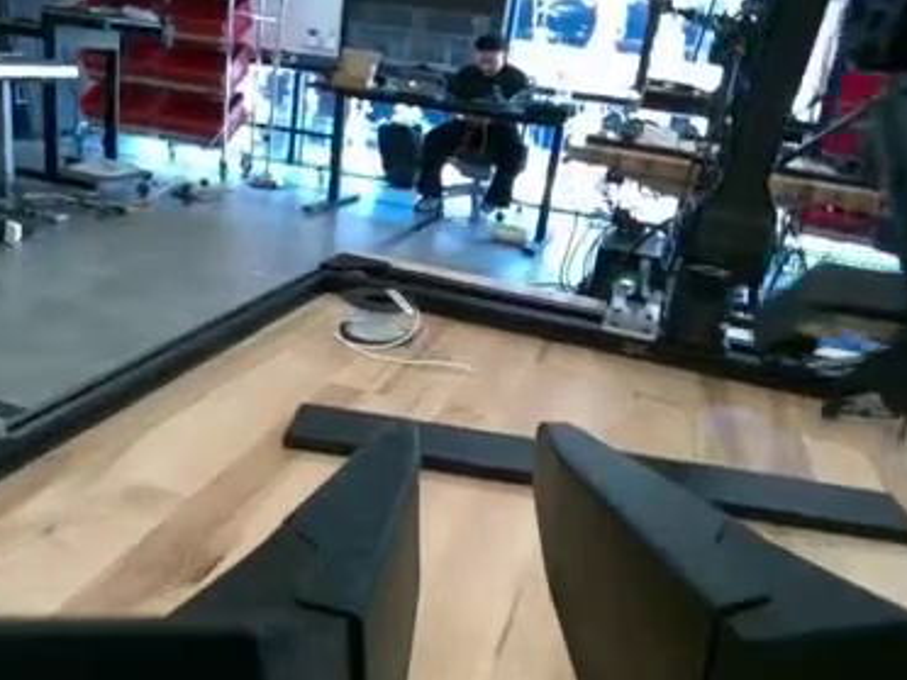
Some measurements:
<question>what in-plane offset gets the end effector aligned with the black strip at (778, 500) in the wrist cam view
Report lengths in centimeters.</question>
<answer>Right: 21.3 centimeters / down: 21.2 centimeters.</answer>
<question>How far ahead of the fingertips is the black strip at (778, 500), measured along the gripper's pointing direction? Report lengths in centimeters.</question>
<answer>32.7 centimeters.</answer>
